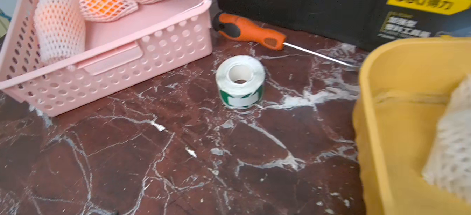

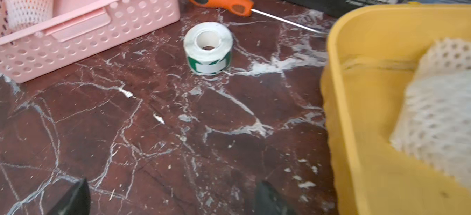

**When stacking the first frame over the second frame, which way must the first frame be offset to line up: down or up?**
Up

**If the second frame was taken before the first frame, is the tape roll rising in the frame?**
No

